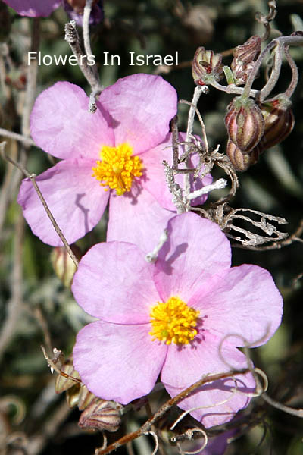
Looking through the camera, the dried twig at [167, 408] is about 11 centimeters away.
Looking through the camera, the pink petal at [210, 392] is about 11 centimeters away.
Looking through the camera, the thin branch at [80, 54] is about 11 centimeters away.
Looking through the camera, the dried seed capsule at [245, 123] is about 11 centimeters away.
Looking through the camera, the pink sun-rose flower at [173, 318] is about 11 centimeters away.
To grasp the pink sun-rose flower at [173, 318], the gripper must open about 3 centimeters.
